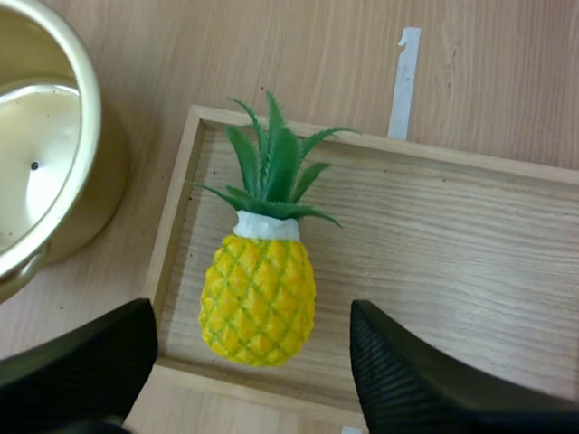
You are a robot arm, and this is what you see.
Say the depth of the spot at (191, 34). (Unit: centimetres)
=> Roughly 24.6 centimetres.
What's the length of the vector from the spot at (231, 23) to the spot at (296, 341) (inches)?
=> Looks like 8.5 inches.
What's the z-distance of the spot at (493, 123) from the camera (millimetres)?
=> Its depth is about 223 millimetres.
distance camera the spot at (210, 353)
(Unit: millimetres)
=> It's roughly 204 millimetres from the lens.
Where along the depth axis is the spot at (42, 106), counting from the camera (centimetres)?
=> 23.9 centimetres from the camera.
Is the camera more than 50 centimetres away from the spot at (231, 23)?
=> Nope.
